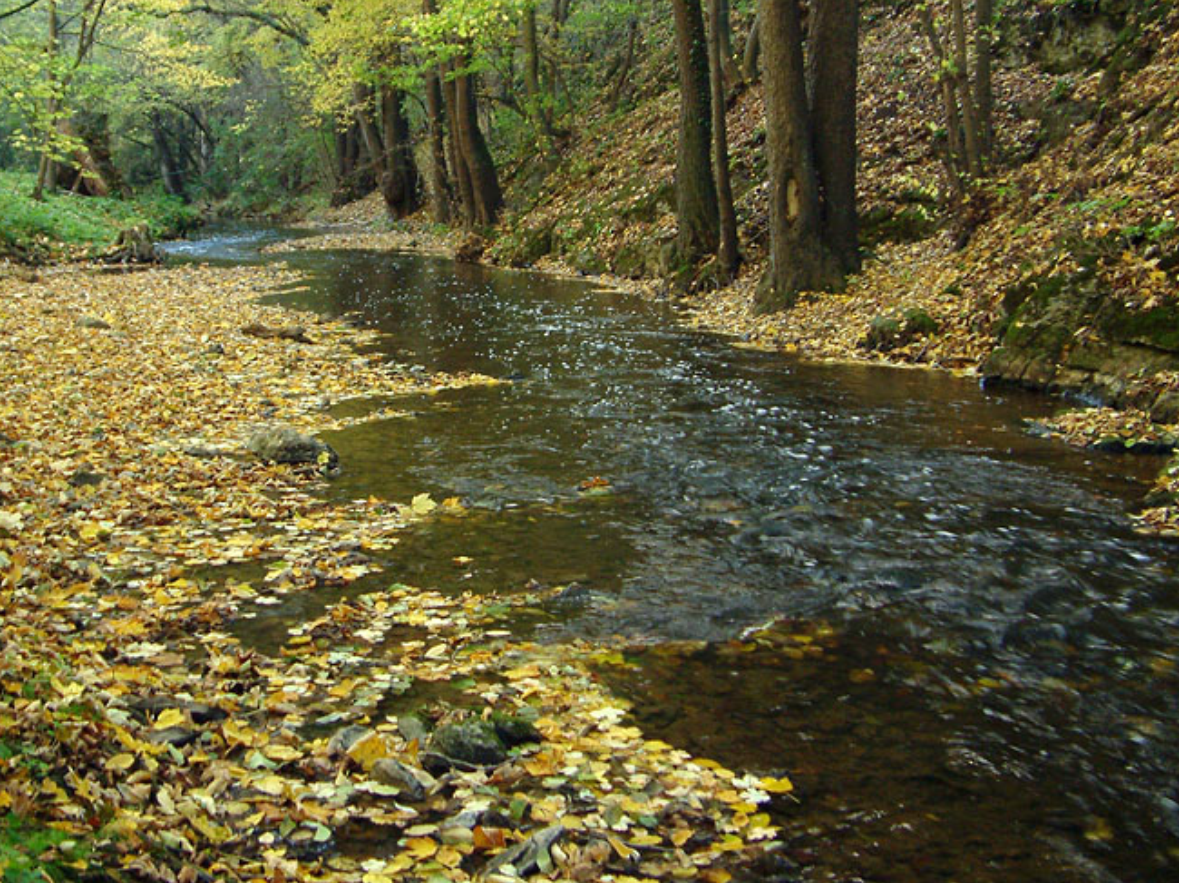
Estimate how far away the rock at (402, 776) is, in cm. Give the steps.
Edge pixels: (373, 763), (429, 792)
Actual size ≈ 23.8 cm
Size in the image = √((429 − 373)² + (792 − 763)²) = 63 px
Focal length ≈ 990 px
Distance from the camera = focal length × actual size ÷ size in the image = 990 × 23.8 ÷ 63 = 374.0 cm
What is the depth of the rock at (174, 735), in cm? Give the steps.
Edge pixels: (149, 734), (196, 737)
Actual size ≈ 18.0 cm
Size in the image = √((196 − 149)² + (737 − 734)²) = 47 px
Distance from the camera = focal length × actual size ÷ size in the image = 990 × 18.0 ÷ 47 = 379.1 cm
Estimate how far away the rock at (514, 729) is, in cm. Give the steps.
Edge pixels: (487, 715), (541, 739)
Actual size ≈ 24.2 cm
Size in the image = √((541 − 487)² + (739 − 715)²) = 59 px
Distance from the camera = focal length × actual size ÷ size in the image = 990 × 24.2 ÷ 59 = 406.1 cm
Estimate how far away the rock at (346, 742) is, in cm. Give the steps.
Edge pixels: (330, 756), (366, 727)
Actual size ≈ 18.3 cm
Size in the image = √((366 − 330)² + (756 − 727)²) = 46 px
Distance from the camera = focal length × actual size ÷ size in the image = 990 × 18.3 ÷ 46 = 393.8 cm
